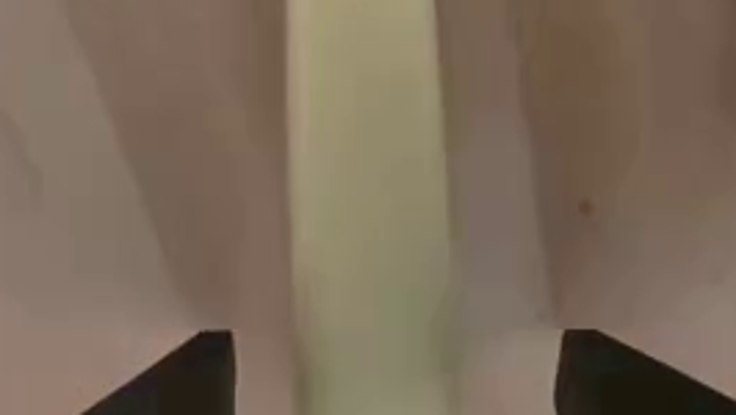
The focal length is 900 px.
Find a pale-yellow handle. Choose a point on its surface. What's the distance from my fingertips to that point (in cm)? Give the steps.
Where the fingertips would meet: pixel (415, 363), depth ≈ 10.9 cm
Pale-yellow handle: pixel (363, 37), depth ≈ 8.9 cm
Ahead = object depth - fingertip depth = 8.9 - 10.9 = -2.0 cm
Right of the fingertips ≈ -0.7 cm
Down from the fingertips ≈ -3.6 cm
Straight-line distance = √(ahead² + right² + down²) = √((-2.0)² + (-0.7)² + (-3.6)²) = 4.2 cm
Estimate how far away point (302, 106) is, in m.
0.093
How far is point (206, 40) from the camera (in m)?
0.095
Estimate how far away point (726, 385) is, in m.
0.112
